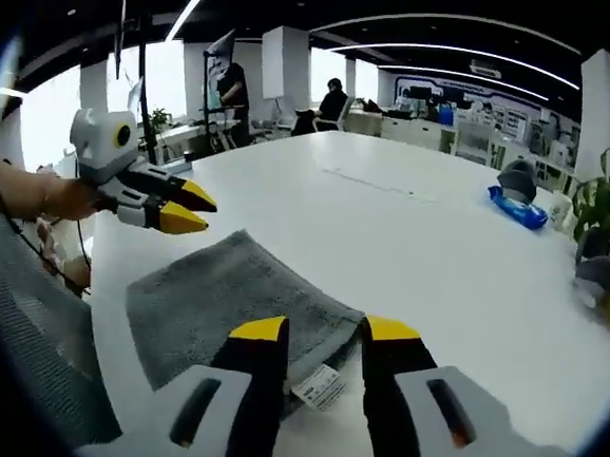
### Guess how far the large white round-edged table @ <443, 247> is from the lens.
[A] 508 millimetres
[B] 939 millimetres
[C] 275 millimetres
C

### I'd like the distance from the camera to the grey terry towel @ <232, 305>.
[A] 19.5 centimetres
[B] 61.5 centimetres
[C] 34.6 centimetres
A

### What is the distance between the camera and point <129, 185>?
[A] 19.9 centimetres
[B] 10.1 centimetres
A

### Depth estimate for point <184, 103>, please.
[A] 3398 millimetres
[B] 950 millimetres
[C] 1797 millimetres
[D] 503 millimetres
A

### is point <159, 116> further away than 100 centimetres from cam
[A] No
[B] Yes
B

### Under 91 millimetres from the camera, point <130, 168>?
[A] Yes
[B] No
B

